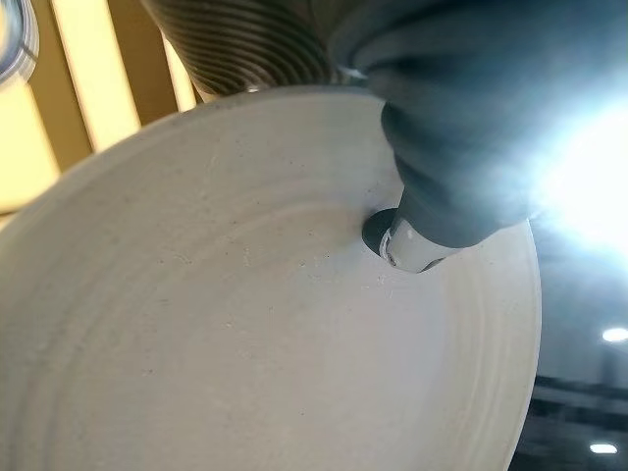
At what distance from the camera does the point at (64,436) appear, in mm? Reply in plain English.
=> In this image, the depth of the point at (64,436) is roughly 78 mm.
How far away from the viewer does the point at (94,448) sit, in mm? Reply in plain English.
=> The depth of the point at (94,448) is 86 mm.
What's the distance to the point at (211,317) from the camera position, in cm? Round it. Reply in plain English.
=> The distance between the lens and the point at (211,317) is 10 cm.
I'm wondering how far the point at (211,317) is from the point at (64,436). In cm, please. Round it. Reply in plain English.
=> From the point at (64,436) to the point at (211,317) it is 5 cm.
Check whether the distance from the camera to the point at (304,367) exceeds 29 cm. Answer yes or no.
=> no
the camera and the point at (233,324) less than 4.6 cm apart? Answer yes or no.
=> no
